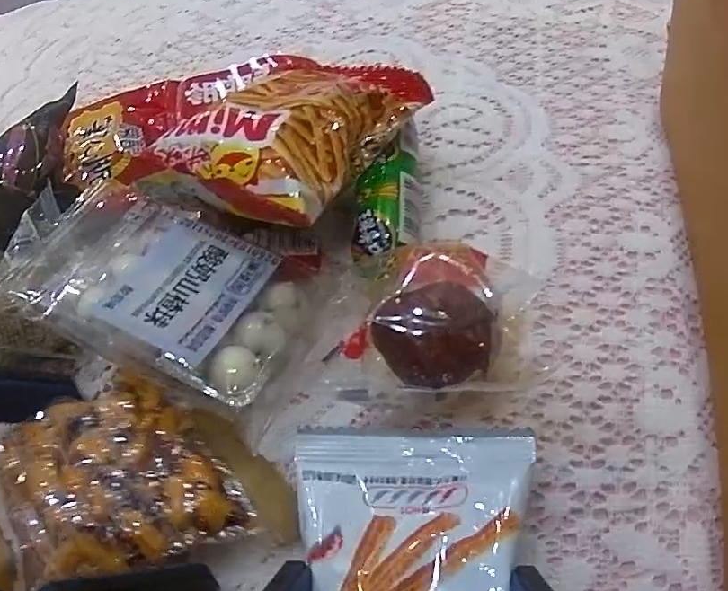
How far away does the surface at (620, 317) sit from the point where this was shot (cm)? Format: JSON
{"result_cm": 20}
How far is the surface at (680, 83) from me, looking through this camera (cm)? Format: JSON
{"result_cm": 23}
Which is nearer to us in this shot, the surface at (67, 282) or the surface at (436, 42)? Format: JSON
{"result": "surface at (67, 282)"}
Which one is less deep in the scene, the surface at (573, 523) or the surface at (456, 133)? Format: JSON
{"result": "surface at (573, 523)"}
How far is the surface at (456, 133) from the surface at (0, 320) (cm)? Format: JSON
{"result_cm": 19}
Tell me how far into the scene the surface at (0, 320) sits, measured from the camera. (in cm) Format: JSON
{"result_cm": 21}
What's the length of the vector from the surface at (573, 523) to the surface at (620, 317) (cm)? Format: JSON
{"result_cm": 7}
